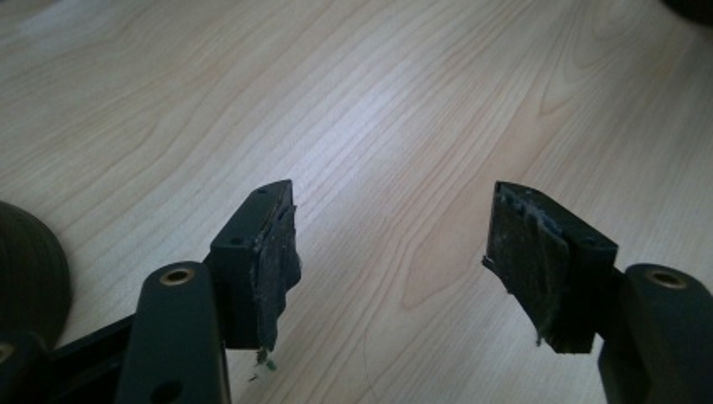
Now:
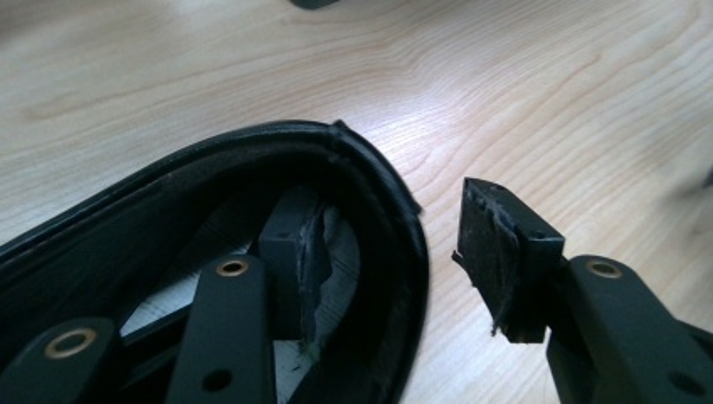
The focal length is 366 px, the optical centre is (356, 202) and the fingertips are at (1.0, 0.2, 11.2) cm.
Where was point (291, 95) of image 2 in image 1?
out of view
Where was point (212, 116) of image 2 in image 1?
out of view
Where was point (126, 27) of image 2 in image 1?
out of view
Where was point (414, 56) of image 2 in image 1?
[126, 23]
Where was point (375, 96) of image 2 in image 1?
[77, 80]
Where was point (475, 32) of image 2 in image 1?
out of view
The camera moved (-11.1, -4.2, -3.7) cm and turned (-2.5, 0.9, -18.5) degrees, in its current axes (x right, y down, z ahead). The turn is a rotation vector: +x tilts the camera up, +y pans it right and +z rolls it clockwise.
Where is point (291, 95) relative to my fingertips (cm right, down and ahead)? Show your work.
Same point in image 1: out of view, so can't triangulate
Depth by eye ~ 17.7 cm
Right of the camera = (x - centre x) * depth / focal length = (291 - 356) * 17.7 / 366 = -3.1 cm
Down from the camera = (y - centre y) * depth / focal length = (95 - 202) * 17.7 / 366 = -5.2 cm
Offset = (right, down, depth) - fingertips = (-3.1, -5.2, 17.7) - (1.0, 0.2, 11.2) = (-4.1, -5.4, 6.5) cm
Between the fingers? no
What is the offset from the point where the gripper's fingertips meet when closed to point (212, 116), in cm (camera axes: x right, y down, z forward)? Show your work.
Same point in image 1: out of view, so can't triangulate
Depth by eye ~ 16.4 cm
Right of the camera = (x - centre x) * depth / focal length = (212 - 356) * 16.4 / 366 = -6.5 cm
Down from the camera = (y - centre y) * depth / focal length = (116 - 202) * 16.4 / 366 = -3.9 cm
Offset = (right, down, depth) - fingertips = (-6.5, -3.9, 16.4) - (1.0, 0.2, 11.2) = (-7.5, -4.1, 5.2) cm
Between the fingers? no
